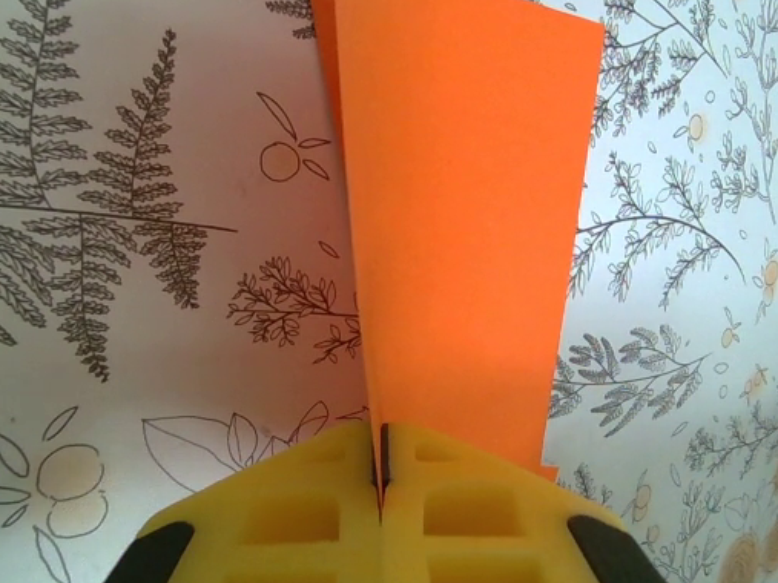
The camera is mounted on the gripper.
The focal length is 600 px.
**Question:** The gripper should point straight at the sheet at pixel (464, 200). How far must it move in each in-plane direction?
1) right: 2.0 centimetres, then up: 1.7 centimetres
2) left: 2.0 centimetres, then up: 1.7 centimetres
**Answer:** 1

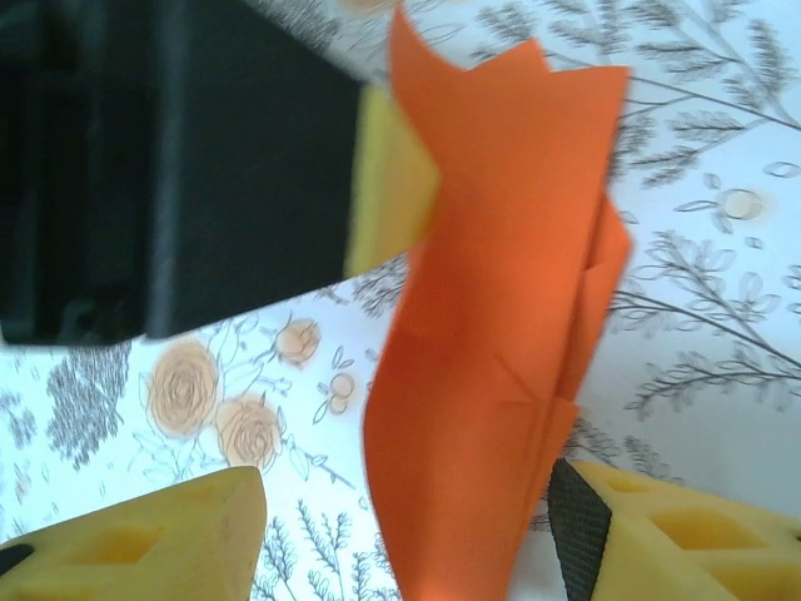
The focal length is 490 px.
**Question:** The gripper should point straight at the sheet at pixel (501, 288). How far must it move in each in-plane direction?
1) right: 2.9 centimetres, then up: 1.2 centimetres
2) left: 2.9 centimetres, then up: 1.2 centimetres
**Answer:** 1

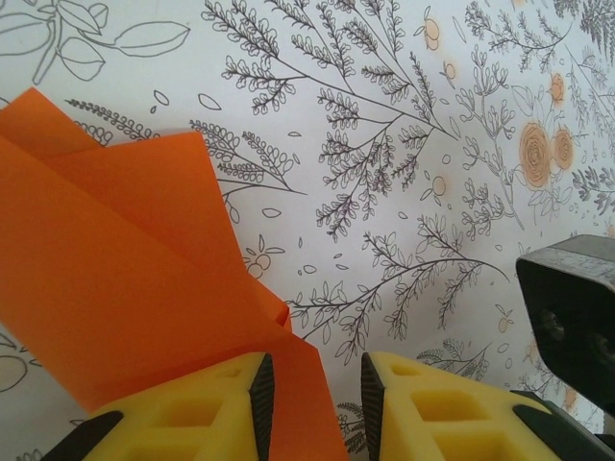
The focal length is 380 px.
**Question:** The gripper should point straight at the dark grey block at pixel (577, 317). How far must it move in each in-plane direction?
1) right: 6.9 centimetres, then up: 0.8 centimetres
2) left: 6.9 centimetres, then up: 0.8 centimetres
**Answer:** 1

